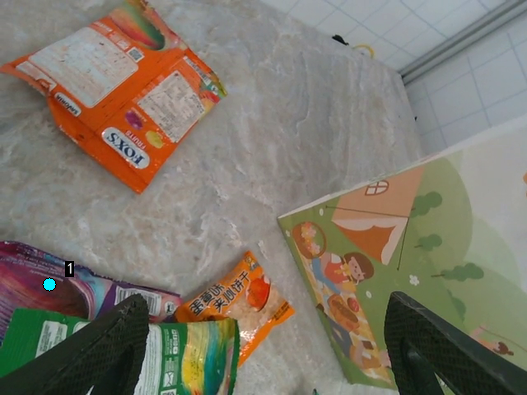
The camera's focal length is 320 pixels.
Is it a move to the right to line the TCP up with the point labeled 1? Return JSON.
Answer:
{"answer": false}
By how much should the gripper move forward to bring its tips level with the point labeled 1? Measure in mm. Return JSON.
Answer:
{"answer_mm": 86}
